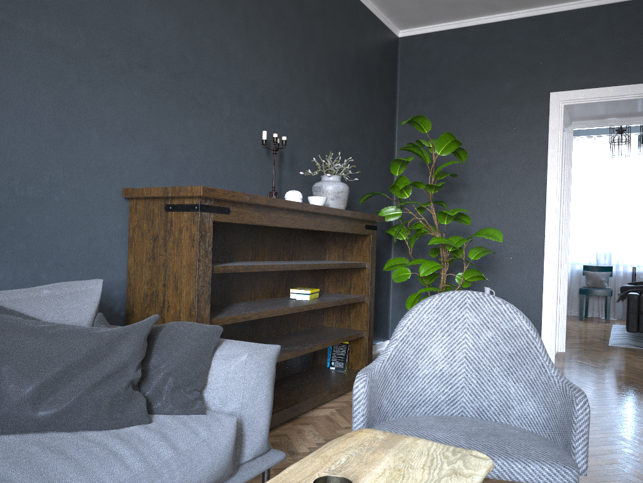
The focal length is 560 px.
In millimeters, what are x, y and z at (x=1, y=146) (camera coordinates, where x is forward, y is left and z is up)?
(1978, 1137, 367)

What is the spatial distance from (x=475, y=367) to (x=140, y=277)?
1.45 meters

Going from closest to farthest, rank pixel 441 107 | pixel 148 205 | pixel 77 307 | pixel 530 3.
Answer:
pixel 77 307, pixel 148 205, pixel 530 3, pixel 441 107

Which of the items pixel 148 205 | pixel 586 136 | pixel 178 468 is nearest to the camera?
pixel 178 468

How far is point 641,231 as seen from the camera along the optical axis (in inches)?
325

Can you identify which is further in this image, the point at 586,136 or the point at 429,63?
the point at 586,136

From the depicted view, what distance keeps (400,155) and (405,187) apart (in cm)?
139

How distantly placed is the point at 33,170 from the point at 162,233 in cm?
54

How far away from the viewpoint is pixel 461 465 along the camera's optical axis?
1.04 meters

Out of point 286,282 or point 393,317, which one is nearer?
point 286,282

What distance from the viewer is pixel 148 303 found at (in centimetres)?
241

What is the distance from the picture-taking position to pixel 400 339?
1799 mm

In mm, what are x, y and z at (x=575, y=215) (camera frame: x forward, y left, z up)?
(8644, -3943, 543)

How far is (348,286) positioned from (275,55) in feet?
5.32

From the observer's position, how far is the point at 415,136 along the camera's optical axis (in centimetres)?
519

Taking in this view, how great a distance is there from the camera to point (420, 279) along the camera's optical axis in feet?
14.2

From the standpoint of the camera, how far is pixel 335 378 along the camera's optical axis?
3617mm

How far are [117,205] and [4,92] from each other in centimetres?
63

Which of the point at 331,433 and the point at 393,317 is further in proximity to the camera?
the point at 393,317

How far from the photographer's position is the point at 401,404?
1.80m

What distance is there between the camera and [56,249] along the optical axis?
2181 mm

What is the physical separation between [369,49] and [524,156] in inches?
62.7

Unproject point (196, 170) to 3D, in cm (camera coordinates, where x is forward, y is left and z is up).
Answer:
(287, 65, 41)
